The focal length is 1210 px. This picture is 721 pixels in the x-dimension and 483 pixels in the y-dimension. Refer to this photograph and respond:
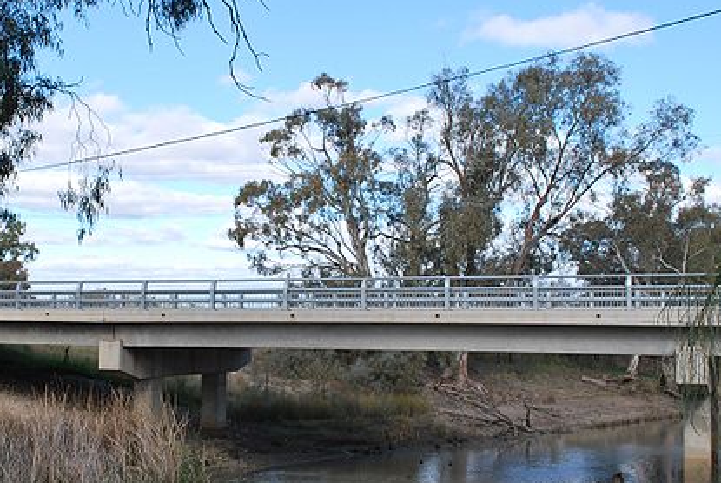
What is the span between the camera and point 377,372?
4644cm

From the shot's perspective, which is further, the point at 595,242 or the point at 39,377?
the point at 595,242

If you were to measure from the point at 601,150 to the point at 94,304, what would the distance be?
2567 cm

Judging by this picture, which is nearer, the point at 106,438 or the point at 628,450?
the point at 106,438

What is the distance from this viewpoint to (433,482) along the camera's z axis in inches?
1126

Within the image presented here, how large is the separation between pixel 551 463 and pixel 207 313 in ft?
33.7

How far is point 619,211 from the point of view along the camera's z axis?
54208mm

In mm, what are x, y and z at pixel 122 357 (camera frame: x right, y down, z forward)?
(-6696, 3254, 33608)

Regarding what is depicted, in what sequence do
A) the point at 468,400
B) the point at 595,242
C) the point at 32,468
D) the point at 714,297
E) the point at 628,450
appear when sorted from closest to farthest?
the point at 714,297
the point at 32,468
the point at 628,450
the point at 468,400
the point at 595,242

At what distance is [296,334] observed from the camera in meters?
31.6

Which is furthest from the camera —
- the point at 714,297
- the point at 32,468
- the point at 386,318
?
the point at 386,318

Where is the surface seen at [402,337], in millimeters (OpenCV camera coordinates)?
(1037, 2424, 30467)

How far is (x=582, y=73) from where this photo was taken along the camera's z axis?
169 ft

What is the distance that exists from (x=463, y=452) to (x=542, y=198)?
1888 cm

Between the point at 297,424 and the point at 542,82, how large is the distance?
2043 centimetres

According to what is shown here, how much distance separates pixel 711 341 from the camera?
27.4ft

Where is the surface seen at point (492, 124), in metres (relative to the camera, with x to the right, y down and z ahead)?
(5.51, -4.91, 51.36)

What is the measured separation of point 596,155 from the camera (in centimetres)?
5201

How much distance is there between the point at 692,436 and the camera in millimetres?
26643

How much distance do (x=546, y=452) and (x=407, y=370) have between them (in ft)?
36.1

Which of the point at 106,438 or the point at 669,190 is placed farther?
the point at 669,190

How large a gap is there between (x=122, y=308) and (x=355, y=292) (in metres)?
6.95

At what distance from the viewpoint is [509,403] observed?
47678 millimetres
